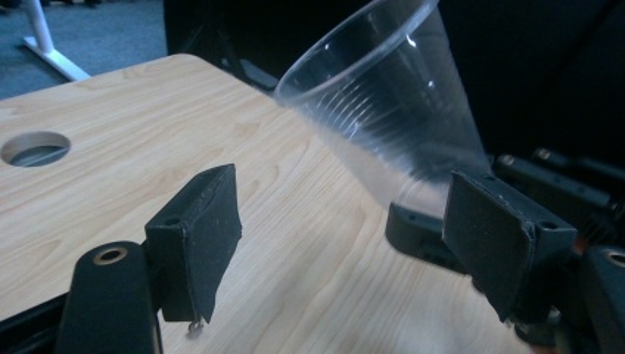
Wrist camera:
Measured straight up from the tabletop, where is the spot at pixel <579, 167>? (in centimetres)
It's 15.8 cm up.
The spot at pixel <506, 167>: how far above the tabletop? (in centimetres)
Its height is 14.8 cm.
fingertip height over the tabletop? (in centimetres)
I'd estimate 15.3 cm.
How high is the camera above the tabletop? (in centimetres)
The camera is at 23.0 cm.
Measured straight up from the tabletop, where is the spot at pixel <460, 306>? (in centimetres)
Its height is 0.0 cm.
